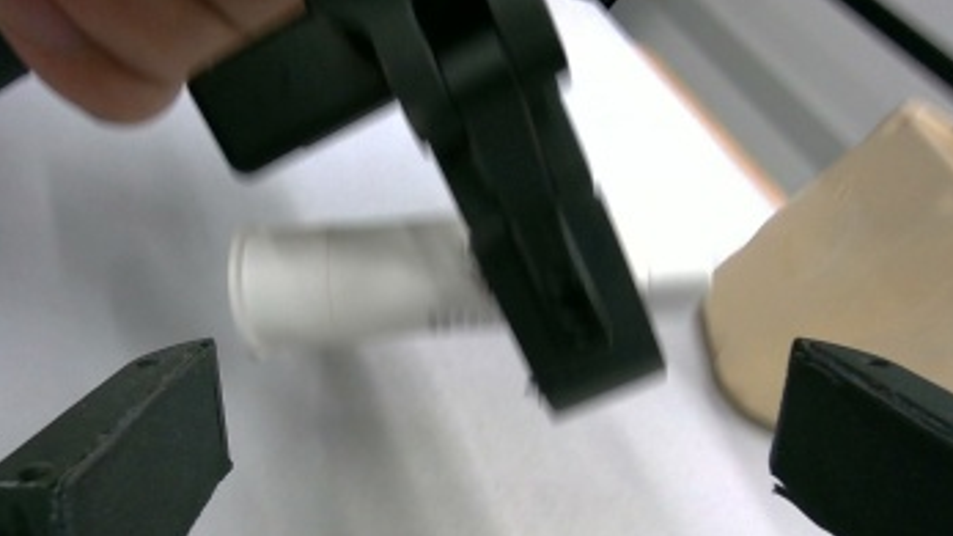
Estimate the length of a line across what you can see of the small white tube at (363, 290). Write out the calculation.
Real span ≈ 2.4 cm
Edge pixels: (356, 225), (369, 337)
Apparent span = √((369 − 356)² + (337 − 225)²) = 113 px
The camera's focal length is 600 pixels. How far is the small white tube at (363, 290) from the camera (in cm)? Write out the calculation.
Distance from the camera = focal length × real span / apparent span = 600 × 2.4 / 113 = 12.7 cm
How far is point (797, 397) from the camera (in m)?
0.08
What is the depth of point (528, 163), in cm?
8.1
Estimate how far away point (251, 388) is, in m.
0.15
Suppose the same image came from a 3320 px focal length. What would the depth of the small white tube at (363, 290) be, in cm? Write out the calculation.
Distance from the camera = focal length × real span / apparent span = 3320 × 2.4 / 113 = 70.5 cm
